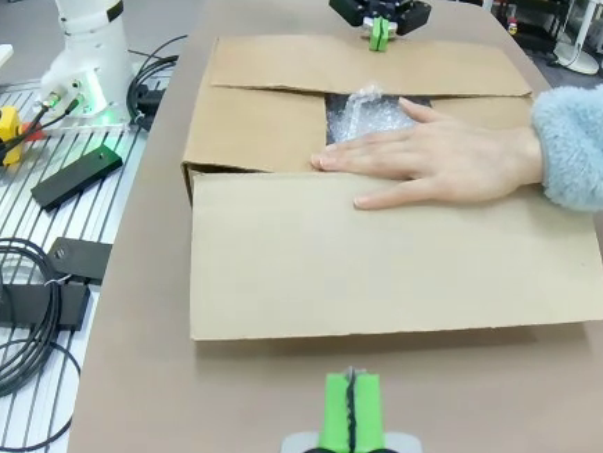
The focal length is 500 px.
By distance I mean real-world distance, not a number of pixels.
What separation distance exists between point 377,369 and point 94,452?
231mm

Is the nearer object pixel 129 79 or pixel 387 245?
pixel 387 245

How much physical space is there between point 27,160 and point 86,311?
380 mm

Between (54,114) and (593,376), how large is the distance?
904mm

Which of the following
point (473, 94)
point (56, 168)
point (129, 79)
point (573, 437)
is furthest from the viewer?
point (129, 79)

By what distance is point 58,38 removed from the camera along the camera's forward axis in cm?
282.3

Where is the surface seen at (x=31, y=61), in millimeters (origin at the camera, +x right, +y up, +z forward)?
(-1662, 1039, 2617)

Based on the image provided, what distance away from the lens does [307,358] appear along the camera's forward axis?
15.09 inches

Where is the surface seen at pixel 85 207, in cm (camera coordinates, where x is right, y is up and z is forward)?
(-33.0, 3.4, 70.6)

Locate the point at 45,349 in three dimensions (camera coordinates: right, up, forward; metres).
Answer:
(-0.310, -0.142, 0.525)

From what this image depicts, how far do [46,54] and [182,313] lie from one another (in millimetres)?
2949

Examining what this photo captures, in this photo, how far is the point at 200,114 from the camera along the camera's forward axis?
427 millimetres

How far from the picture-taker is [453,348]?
39.1cm

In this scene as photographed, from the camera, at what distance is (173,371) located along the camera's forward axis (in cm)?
37.1

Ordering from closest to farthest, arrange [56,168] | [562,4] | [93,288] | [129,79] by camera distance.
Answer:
1. [93,288]
2. [56,168]
3. [129,79]
4. [562,4]

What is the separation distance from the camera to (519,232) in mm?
364

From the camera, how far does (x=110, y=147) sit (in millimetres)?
805

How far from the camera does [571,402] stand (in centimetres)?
35.3

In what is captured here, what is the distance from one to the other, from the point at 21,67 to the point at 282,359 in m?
2.970

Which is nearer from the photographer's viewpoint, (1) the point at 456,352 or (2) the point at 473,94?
(1) the point at 456,352

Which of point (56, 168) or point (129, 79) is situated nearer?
point (56, 168)

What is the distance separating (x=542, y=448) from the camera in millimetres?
326

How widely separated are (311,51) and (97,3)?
44.4 centimetres
